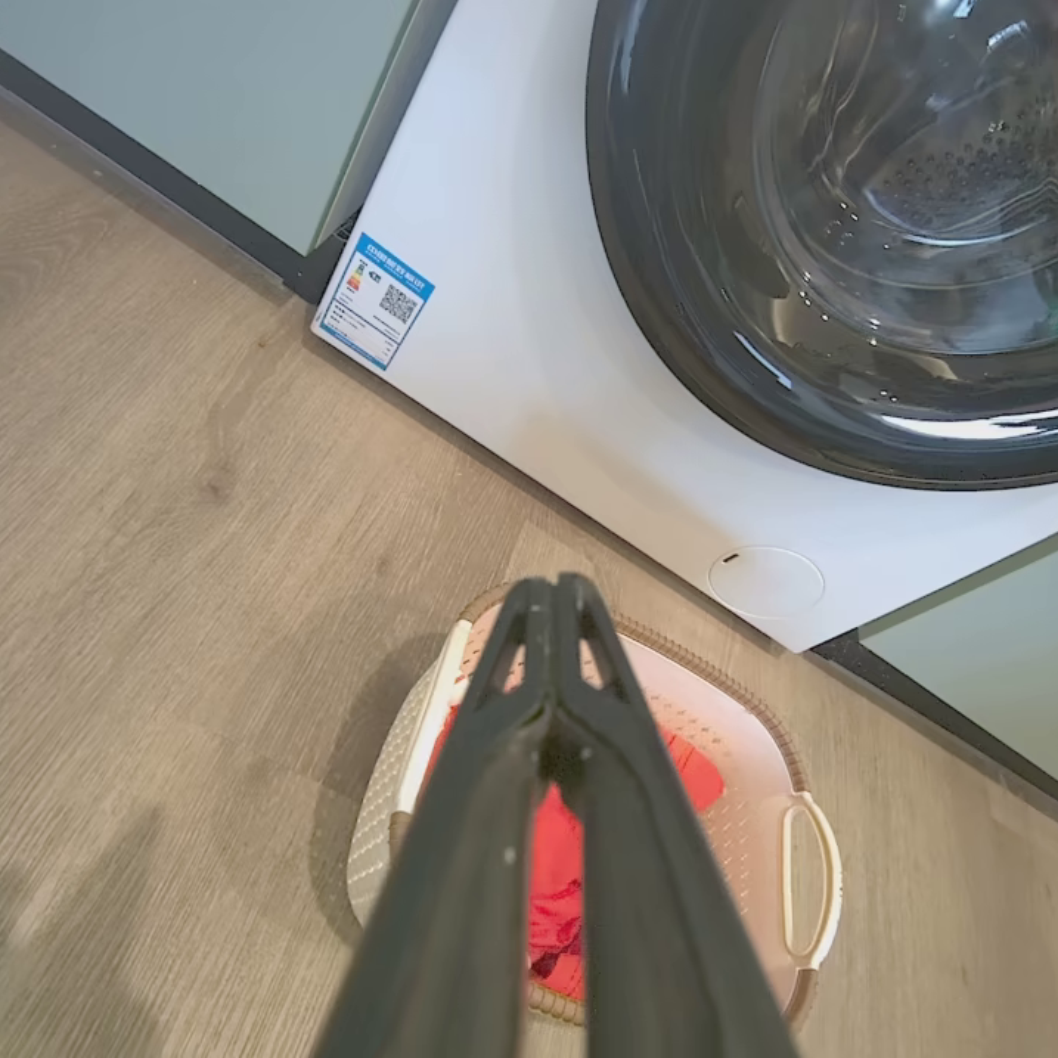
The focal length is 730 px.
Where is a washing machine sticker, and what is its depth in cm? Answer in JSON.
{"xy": [381, 295], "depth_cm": 59.8}
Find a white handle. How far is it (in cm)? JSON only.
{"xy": [807, 956], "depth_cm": 44.3}
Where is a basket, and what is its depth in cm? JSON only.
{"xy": [703, 706], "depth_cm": 54.6}
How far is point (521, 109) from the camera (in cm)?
46.6
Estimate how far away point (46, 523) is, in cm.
47.4
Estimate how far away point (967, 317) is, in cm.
49.9
